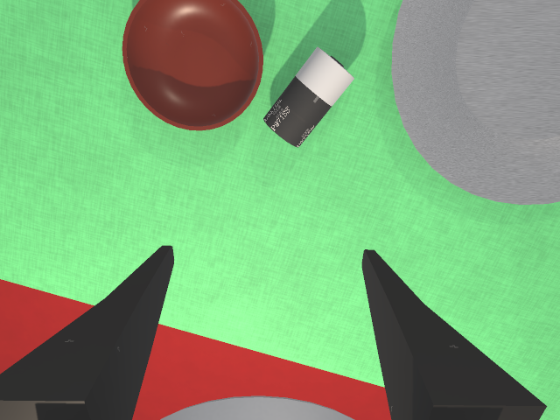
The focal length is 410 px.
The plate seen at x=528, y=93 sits 11.3 in from the camera.
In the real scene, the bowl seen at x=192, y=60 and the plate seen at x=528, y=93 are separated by 9.5 in, point to point.
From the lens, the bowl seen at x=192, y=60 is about 11.6 in away.
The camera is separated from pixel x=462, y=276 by 13.6 in.
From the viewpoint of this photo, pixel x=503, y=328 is 14.2 in away.
